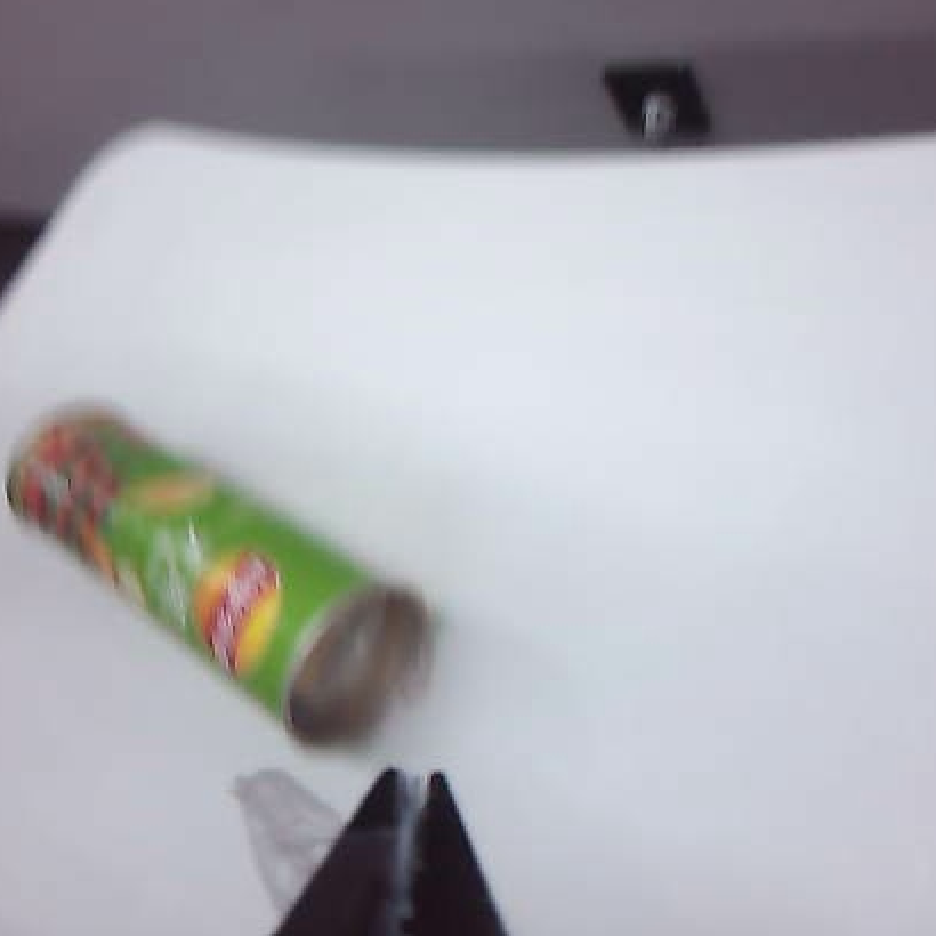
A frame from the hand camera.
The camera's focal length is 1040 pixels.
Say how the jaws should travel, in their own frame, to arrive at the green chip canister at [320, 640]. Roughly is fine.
6 centimeters to the left / 19 centimeters down / 20 centimeters forward.

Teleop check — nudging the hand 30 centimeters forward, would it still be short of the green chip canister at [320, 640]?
No.

